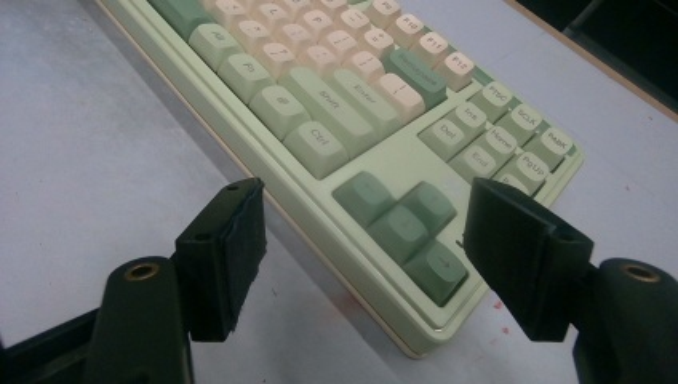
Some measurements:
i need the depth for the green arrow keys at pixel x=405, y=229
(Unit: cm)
Around 12.6 centimetres.

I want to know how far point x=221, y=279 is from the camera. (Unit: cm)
Somewhere near 7.1 centimetres.

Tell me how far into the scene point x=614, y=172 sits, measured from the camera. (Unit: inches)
About 9.8 inches from the camera.

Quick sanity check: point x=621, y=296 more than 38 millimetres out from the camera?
yes

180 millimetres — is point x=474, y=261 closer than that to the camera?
yes

